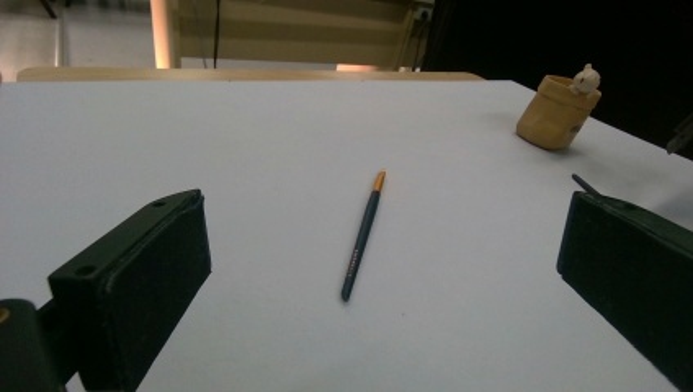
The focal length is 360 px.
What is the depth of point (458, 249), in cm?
24.6
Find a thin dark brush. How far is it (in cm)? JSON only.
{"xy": [363, 237], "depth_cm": 22.7}
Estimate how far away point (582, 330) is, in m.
0.207
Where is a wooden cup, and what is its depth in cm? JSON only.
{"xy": [559, 111], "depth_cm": 42.6}
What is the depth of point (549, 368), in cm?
18.1
